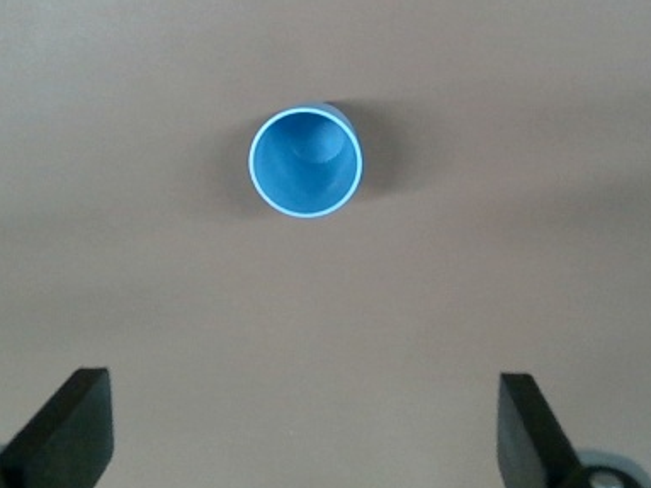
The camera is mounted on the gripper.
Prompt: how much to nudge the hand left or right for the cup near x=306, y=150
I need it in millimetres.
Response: 26 left

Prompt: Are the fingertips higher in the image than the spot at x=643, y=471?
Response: yes

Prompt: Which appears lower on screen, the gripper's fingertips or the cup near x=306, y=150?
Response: the gripper's fingertips

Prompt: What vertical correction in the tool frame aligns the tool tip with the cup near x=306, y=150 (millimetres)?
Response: 12 up

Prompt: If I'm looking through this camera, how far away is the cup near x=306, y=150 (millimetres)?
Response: 565

